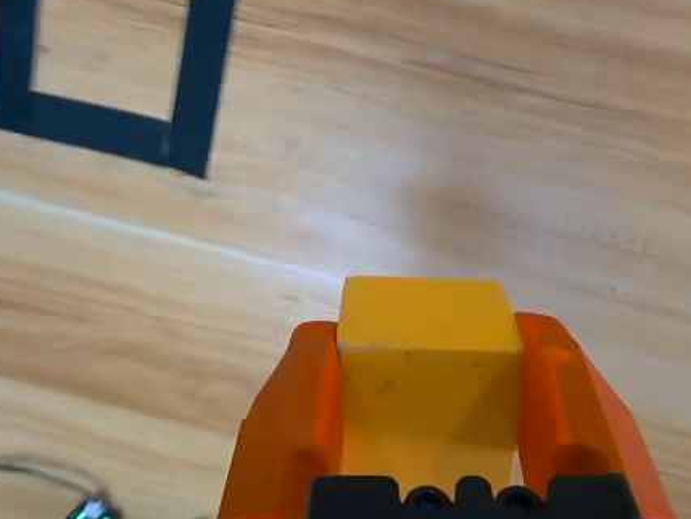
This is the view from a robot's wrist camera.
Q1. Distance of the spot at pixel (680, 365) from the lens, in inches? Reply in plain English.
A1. The spot at pixel (680, 365) has a depth from the camera of 10.6 in.

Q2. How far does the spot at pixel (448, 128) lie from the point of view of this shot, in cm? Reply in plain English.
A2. The spot at pixel (448, 128) sits 26.5 cm from the camera.

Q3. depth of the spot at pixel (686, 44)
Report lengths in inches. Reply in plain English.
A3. From where the picture was taken, the spot at pixel (686, 44) is about 9.6 in away.

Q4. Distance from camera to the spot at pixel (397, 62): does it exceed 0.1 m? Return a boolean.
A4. True

